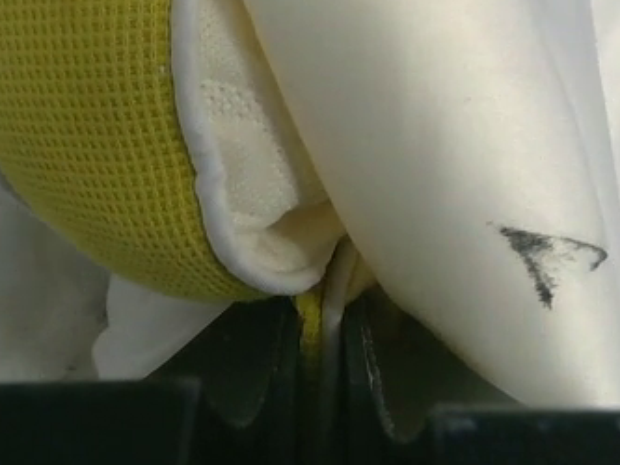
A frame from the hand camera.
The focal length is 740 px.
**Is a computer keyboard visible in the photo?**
No, there is no computer keyboard in view.

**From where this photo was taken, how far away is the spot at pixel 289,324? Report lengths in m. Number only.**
0.100

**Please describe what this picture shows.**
A close-up view shows yellow textured mesh fabric with white edging beside a smooth, cream-coloured item bearing a black mark, with dark gripper fingers at the bottom.

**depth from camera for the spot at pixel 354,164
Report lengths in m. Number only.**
0.082

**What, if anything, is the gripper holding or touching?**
Yellow and whitish fabric.

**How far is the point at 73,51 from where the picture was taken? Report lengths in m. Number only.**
0.081

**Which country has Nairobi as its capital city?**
Kenya.

